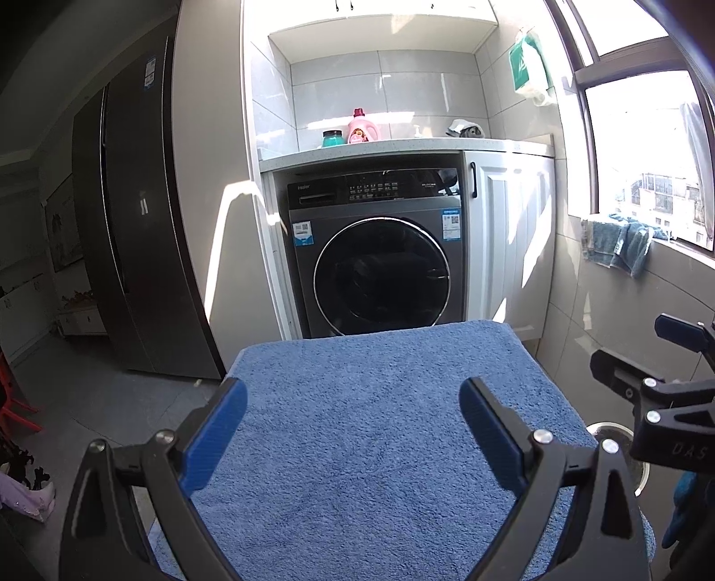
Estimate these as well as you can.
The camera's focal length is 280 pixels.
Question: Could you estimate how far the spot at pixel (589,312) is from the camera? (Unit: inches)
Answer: It's about 27.4 inches away.

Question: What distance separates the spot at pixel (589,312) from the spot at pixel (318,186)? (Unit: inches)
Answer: My estimate is 41.2 inches.

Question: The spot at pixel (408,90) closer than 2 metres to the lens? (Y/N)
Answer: Y

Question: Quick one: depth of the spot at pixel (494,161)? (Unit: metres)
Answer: Estimated at 0.787 metres.

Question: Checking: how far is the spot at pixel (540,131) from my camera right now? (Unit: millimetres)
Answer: Somewhere near 774 millimetres.

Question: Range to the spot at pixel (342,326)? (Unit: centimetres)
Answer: Somewhere near 102.8 centimetres.

